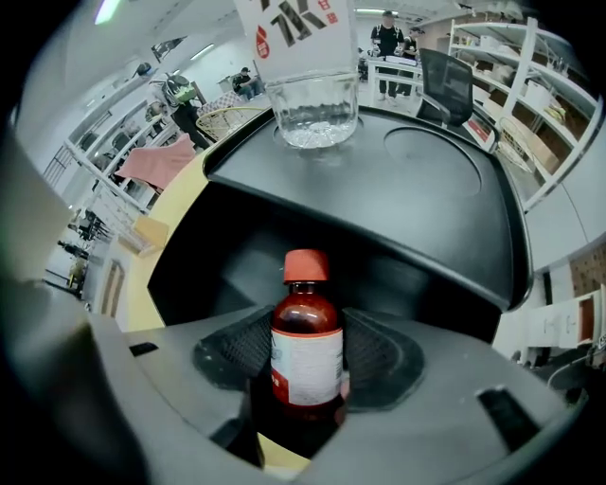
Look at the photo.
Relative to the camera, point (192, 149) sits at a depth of 1186 millimeters.
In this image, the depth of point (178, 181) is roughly 267 millimeters.
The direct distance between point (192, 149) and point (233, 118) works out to 2243 millimeters.
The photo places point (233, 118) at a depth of 2510 millimeters.
